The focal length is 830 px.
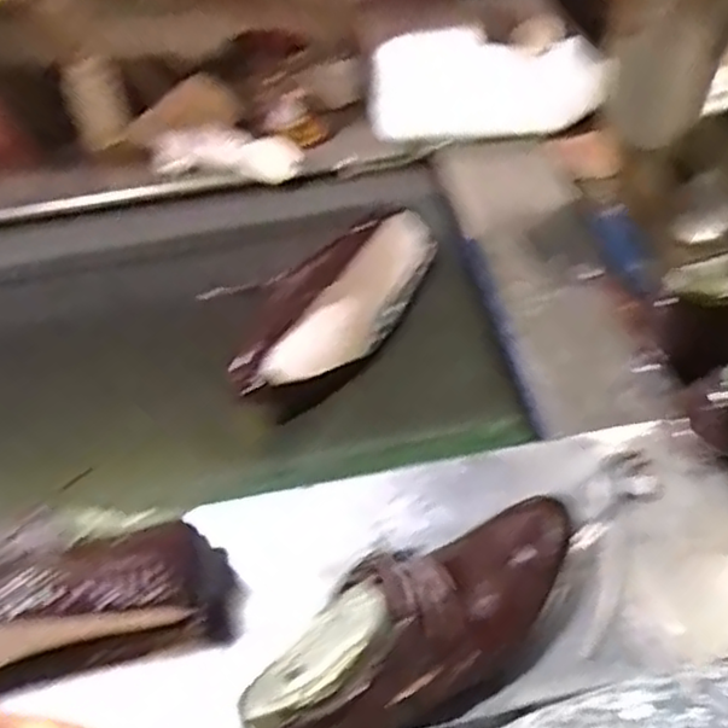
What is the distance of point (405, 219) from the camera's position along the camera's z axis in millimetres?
895

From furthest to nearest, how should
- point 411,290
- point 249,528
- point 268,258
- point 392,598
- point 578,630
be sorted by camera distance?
point 268,258 > point 411,290 > point 249,528 > point 578,630 > point 392,598

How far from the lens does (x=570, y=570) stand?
0.63m

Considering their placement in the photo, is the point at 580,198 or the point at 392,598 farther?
the point at 580,198

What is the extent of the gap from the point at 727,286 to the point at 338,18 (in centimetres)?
73.8

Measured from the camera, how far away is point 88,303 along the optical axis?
0.97 meters

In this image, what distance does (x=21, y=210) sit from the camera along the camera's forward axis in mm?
1034

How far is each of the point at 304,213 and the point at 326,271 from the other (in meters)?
0.18

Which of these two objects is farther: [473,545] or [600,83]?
[600,83]

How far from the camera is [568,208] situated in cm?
107.9

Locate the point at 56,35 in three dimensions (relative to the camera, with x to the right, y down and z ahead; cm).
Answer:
(-32.6, -35.0, 99.4)

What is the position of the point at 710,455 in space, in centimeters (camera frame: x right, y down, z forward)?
(29.4, 7.7, 67.3)

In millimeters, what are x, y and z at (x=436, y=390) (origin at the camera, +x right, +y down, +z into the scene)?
(82, 31, 924)

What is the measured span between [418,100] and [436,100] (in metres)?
0.02

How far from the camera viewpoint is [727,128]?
89.1 cm

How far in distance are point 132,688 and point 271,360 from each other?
292mm

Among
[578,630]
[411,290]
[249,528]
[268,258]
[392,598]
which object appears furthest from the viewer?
[268,258]

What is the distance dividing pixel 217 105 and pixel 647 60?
1.837 ft

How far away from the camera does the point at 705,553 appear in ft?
2.04

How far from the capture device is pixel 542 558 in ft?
1.97

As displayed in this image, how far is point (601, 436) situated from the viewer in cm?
71.1

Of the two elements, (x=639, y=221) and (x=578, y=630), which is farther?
(x=639, y=221)

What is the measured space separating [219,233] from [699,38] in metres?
0.56
